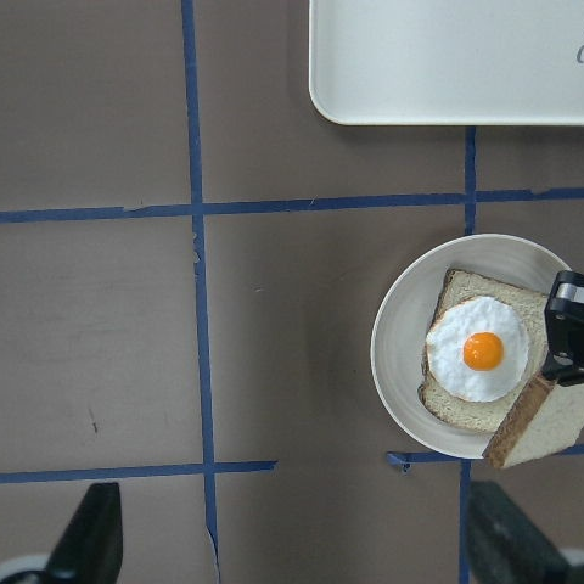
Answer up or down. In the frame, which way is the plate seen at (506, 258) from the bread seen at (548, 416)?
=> up
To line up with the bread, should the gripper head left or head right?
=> right
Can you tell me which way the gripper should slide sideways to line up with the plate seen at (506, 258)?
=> right
